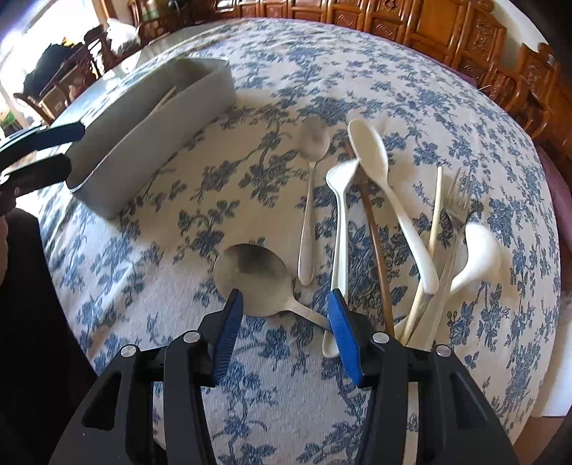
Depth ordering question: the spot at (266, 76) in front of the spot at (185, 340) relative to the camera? No
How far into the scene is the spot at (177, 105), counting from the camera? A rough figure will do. Approx. 15 centimeters
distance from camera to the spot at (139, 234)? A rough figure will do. Approx. 16 centimeters
